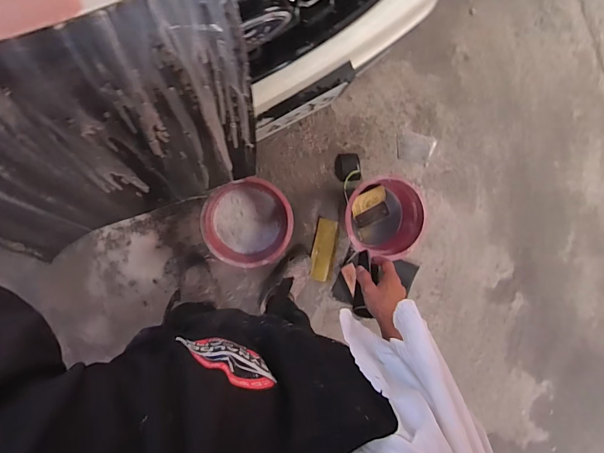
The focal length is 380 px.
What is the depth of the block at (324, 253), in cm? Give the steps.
Edges: (329, 219), (317, 281)
Actual span ≈ 24.1 cm
Span in the image = √((329 - 317)² + (281 - 219)²) = 63 px
Depth = focal length × actual span / span in the image = 380 × 24.1 / 63 = 145.4 cm
